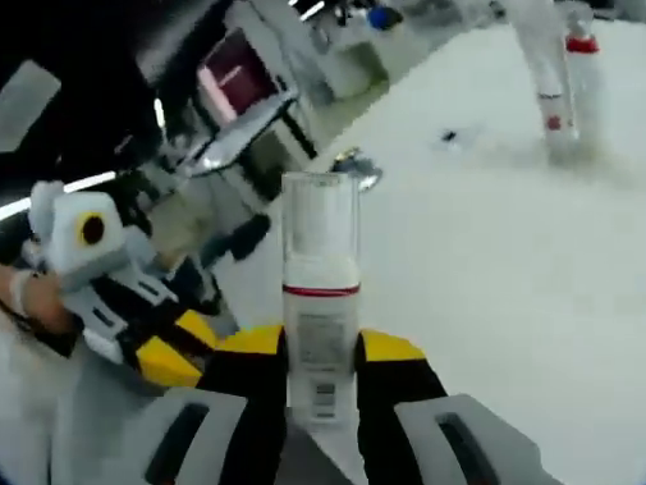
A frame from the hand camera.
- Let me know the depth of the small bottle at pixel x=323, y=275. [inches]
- I'd estimate 3.6 inches.
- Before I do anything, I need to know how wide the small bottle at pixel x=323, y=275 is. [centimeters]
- I'd put it at 2.6 centimeters.
